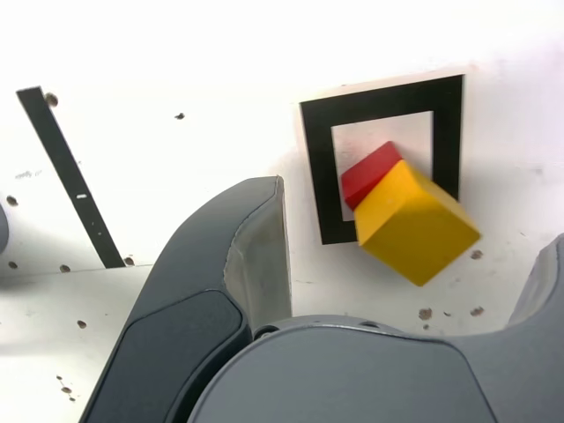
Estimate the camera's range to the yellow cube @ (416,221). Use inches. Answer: Approx. 6.3in.
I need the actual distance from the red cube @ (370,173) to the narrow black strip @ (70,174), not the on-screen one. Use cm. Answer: Approx. 21.9cm.
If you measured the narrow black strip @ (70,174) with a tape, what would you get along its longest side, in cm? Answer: Approx. 14.7cm.
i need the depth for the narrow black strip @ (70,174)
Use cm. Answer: Approx. 25.8cm.
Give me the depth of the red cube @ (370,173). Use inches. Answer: Approx. 8.0in.
